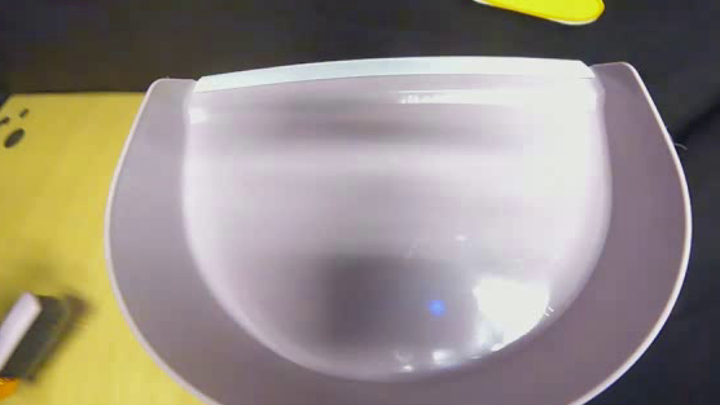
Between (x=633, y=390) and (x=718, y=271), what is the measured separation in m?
0.304

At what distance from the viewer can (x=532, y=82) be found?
153mm

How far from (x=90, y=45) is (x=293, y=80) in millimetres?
547

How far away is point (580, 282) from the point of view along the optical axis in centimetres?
14.0

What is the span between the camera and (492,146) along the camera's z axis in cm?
15.8

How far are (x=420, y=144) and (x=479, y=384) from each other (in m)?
0.105

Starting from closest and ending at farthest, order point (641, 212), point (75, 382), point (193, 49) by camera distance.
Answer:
1. point (641, 212)
2. point (75, 382)
3. point (193, 49)

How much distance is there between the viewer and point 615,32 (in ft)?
1.206

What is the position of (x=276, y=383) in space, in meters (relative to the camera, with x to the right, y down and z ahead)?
(-0.030, 0.069, 0.126)

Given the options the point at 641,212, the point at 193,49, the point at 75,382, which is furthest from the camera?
the point at 193,49

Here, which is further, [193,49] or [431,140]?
[193,49]

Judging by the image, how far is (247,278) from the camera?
0.513 feet

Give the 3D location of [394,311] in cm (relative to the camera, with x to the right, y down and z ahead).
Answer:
(1.2, 4.6, 14.8)

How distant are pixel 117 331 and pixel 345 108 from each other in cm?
44.7

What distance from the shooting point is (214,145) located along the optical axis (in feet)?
0.570

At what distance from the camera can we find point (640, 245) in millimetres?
124

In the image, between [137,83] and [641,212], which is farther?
[137,83]

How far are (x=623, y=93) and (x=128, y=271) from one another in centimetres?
20.7

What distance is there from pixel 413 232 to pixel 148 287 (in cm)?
10.1

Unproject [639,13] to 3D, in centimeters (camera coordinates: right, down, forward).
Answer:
(29.4, -24.0, 33.0)

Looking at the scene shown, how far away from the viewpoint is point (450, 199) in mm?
158

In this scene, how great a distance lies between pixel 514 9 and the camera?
0.374 m

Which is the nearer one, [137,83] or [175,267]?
[175,267]
